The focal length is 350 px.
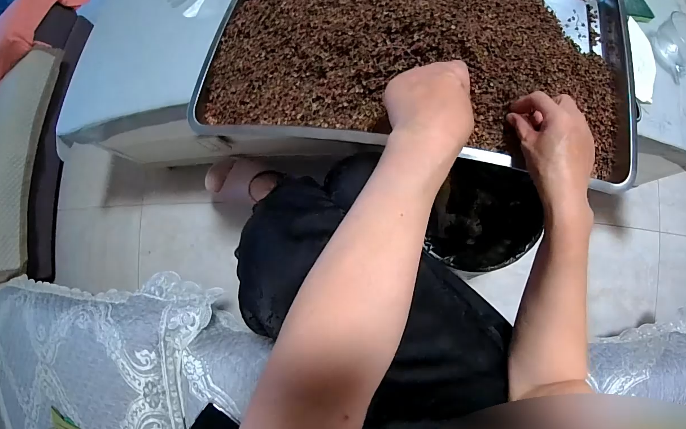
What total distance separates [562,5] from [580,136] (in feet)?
0.961

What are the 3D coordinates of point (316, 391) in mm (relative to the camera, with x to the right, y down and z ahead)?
(-22, 118, 215)

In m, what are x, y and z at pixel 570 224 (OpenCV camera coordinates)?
(0.212, 0.003, 0.278)

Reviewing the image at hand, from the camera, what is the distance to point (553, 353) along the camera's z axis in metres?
0.285

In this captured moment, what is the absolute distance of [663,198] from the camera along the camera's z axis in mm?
722

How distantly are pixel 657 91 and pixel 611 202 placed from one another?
1.451ft

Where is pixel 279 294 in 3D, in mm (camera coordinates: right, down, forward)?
(-55, 66, 289)

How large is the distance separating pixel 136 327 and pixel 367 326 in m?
0.489

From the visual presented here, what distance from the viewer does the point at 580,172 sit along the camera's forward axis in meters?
0.282

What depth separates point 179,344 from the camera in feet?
1.802

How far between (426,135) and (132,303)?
1.925 ft

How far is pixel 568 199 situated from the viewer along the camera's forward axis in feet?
0.915

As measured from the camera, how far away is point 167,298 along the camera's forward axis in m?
0.605

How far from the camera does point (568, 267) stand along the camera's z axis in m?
0.284

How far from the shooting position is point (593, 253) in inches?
30.41

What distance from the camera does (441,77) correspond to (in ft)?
0.965
